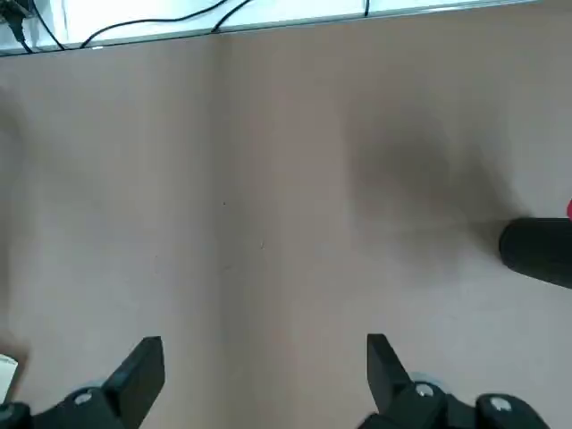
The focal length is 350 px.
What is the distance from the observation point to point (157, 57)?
620mm

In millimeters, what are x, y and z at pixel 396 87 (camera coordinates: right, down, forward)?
(188, -222, 594)

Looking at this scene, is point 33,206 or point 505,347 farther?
point 33,206

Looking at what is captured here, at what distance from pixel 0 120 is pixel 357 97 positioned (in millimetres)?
655

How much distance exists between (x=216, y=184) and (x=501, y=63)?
0.531 meters

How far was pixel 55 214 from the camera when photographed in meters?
0.632

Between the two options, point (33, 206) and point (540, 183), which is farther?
point (33, 206)

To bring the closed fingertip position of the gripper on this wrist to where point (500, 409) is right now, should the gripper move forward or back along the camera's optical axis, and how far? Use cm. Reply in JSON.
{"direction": "back", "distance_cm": 6.9}

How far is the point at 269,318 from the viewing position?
1.995ft

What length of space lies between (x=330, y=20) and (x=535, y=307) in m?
0.610

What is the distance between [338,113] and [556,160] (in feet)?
1.230

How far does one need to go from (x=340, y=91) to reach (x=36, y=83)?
0.557 m

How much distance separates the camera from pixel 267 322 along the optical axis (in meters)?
0.608

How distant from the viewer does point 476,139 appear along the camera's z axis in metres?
0.586

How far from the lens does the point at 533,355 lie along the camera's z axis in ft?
1.906

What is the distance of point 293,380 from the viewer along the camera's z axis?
1.988 feet

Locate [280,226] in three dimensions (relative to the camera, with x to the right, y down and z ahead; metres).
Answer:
(-0.012, 0.018, 0.607)

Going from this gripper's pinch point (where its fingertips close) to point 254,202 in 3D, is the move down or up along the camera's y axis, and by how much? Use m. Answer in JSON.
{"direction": "up", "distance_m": 0.078}

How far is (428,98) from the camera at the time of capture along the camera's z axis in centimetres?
59.1

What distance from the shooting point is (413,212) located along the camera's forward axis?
59.3 cm

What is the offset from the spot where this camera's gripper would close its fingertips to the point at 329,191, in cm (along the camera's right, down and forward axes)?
(8.2, -9.7, 44.6)

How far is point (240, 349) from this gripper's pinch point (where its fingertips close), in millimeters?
496

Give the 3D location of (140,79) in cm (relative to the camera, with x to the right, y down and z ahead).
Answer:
(-26.5, -24.8, 62.2)

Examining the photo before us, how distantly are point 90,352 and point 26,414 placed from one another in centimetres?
63.2
